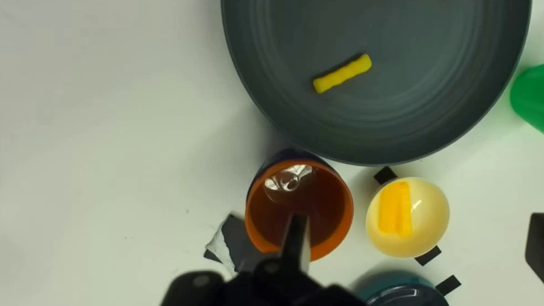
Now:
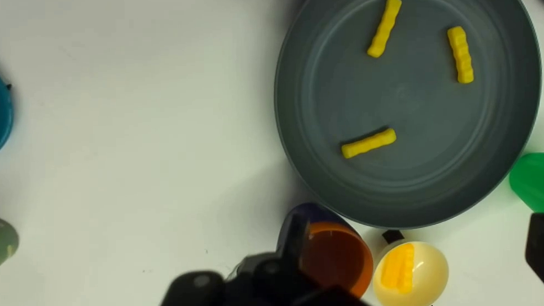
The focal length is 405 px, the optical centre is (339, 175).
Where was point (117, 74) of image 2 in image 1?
[56, 27]
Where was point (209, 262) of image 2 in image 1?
[192, 223]
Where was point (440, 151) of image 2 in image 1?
[425, 75]
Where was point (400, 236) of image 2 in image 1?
[392, 175]
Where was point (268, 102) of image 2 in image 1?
[225, 40]
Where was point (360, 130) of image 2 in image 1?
[331, 60]
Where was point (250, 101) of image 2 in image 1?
[204, 42]
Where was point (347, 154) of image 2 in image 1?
[320, 89]
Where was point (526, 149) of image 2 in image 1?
[526, 64]
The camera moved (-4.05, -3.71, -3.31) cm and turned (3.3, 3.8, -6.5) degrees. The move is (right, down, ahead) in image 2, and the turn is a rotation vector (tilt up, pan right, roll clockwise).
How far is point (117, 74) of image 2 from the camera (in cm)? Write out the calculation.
Same point in image 1: (56, 27)
Lens distortion: small
Without the rotation = (56, 27) rotated by (-3.3, -3.8, 6.5) degrees = (39, 13)
Disparity in x = 39 - 117 = -78 px
Pixels from centre = 39 - 339 = -300 px
Depth = (focal length * move right - pixels from centre * move ahead) / disparity = (405 * (-4.05) - (-300) * (-3.31)) / (-78) = (-1640.25 - 993) / (-78) = -2633.25 / (-78) = 33.8 cm
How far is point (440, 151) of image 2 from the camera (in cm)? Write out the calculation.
Same point in image 1: (425, 75)
Lens distortion: small
Without the rotation = (425, 75) rotated by (-3.3, -3.8, 6.5) degrees = (406, 109)
Disparity in y = 109 - 151 = -42 px
Pixels from centre = 109 - 175 = -66 px
Depth = (focal length * move down - pixels from centre * move ahead) / disparity = (405 * (-3.71) - (-66) * (-3.31)) / (-42) = (-1502.55 - 218.46) / (-42) = -1721.01 / (-42) = 41.0 cm
